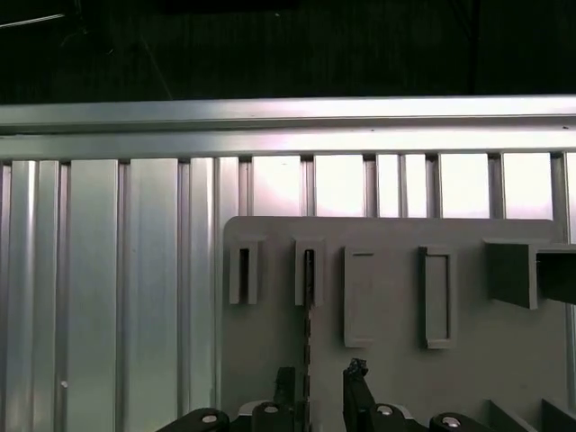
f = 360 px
Q: How far is the flat grey plastic fixture located at (396,378) from where the picture was taken in millimetres? Answer in a sentence.
A: It's 215 mm away.
Q: What's the length of the vector from the flat grey plastic fixture located at (396,378) to point (526,351) in millimetres? Tell me briefly.
A: 81 mm
Q: What depth does the camera see point (89,398) at in millimetres? Tell me briefly.
A: Maybe 223 mm.
